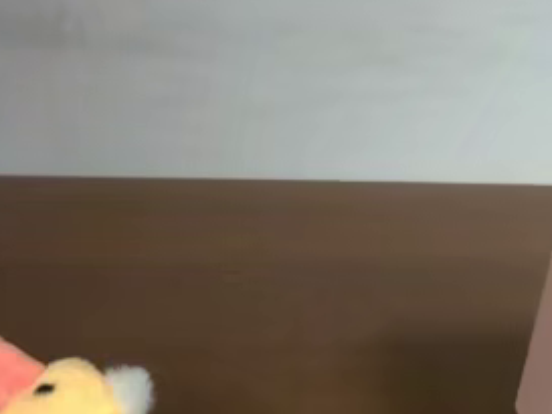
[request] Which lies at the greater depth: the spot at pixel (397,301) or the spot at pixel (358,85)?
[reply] The spot at pixel (358,85)
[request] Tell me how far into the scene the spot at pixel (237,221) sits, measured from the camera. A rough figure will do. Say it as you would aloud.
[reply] Fifty-six centimetres
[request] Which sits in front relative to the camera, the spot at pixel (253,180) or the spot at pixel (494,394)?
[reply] The spot at pixel (494,394)
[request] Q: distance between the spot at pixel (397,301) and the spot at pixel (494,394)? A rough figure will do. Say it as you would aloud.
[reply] Eleven centimetres
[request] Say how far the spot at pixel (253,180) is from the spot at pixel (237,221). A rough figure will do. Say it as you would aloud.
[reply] Eight centimetres
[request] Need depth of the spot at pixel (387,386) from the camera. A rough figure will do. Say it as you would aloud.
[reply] Thirty-seven centimetres
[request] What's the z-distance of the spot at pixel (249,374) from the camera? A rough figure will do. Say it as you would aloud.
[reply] Thirty-eight centimetres
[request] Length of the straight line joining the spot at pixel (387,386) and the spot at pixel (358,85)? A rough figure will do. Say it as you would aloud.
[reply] Thirty-one centimetres
